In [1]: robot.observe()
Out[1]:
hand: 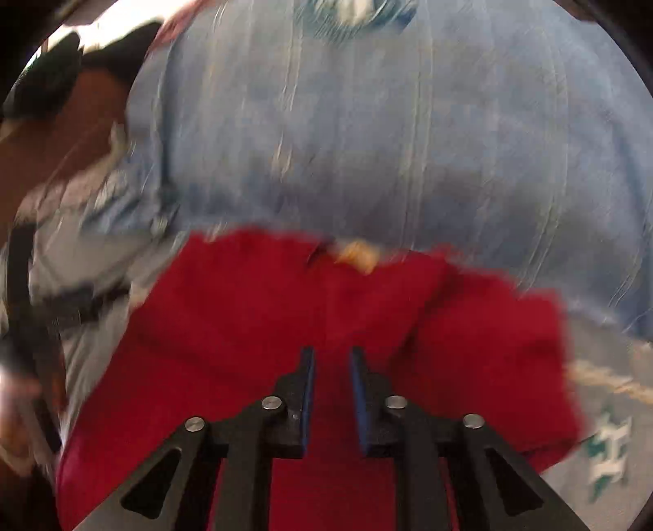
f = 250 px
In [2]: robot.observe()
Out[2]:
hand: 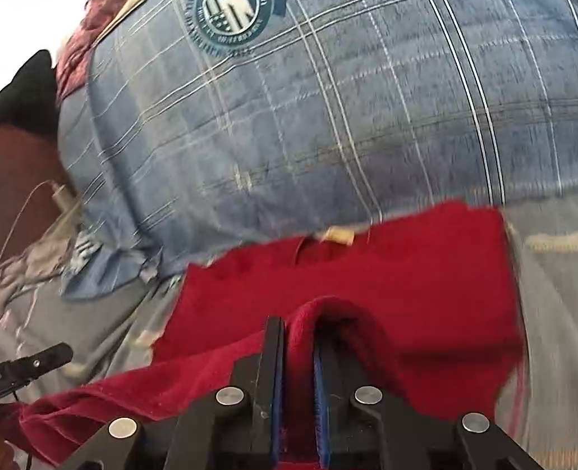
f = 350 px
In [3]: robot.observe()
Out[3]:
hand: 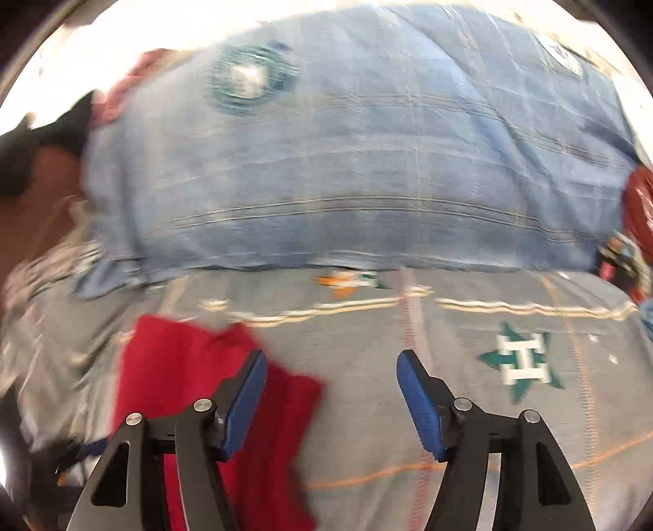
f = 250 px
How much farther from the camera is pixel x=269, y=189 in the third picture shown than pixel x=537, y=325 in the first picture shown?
8.0 inches.
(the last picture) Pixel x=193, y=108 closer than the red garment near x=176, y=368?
No.
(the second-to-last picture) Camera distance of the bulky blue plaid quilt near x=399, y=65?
13.1 inches.
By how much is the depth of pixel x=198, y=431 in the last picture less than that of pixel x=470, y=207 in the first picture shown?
6.4 inches.
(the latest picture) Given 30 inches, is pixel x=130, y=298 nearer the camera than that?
Yes.
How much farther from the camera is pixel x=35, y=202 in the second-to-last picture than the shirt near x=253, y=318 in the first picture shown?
17.8 inches.
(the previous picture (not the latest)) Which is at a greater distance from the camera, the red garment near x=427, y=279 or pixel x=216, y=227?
Pixel x=216, y=227.
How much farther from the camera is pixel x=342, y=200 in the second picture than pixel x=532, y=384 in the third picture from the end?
12.4 inches.
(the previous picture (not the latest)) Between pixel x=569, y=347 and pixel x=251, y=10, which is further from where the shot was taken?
Pixel x=251, y=10.
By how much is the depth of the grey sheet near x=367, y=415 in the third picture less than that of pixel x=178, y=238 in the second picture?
14.7 inches.
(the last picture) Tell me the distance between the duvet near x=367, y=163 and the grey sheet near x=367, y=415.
11.9 inches.
